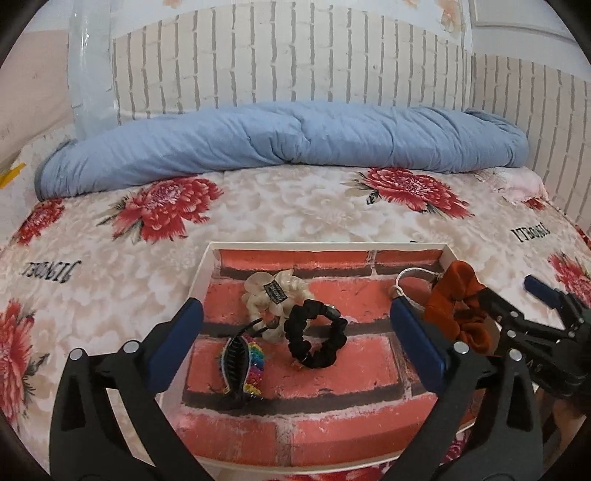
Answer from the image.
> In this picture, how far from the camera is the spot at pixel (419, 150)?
563 millimeters
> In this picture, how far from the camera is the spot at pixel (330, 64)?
762 millimeters
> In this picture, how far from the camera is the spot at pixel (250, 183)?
492 millimeters
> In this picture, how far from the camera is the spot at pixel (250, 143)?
526 millimeters
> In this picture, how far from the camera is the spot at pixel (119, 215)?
395 millimeters
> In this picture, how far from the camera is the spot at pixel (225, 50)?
664 millimeters
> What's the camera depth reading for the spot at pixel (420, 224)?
363 millimeters
